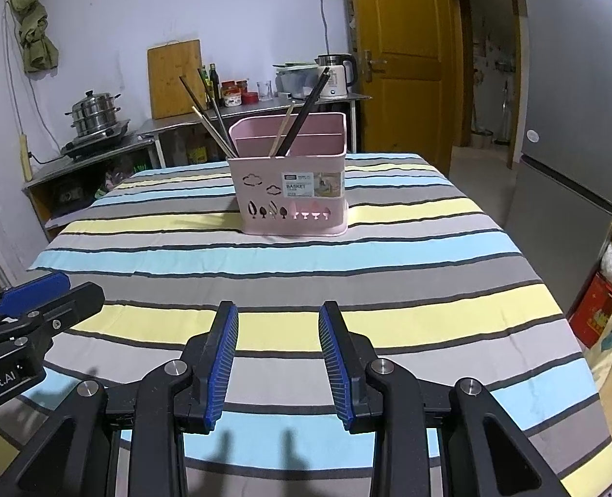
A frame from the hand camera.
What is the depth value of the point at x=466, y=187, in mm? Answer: 2145mm
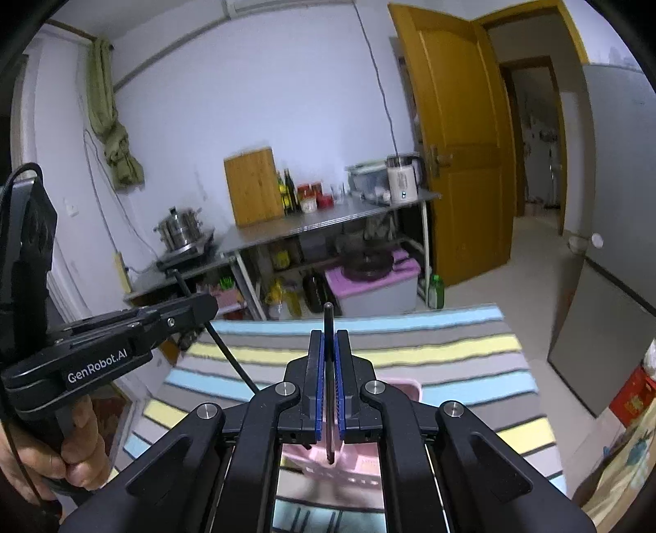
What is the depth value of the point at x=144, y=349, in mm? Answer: 82mm
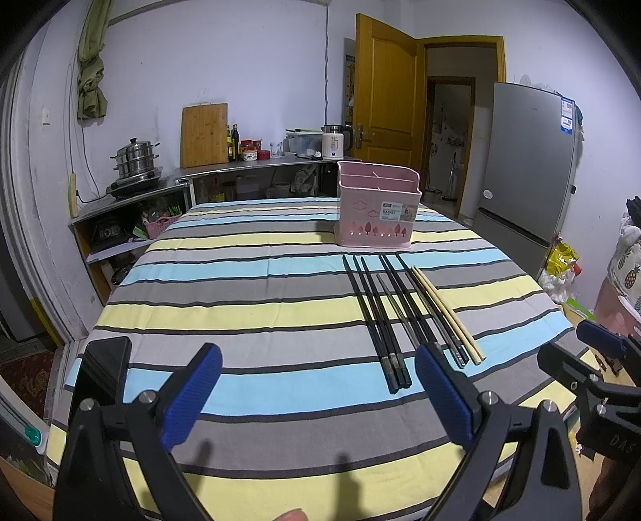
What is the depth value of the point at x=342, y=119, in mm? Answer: 1794mm
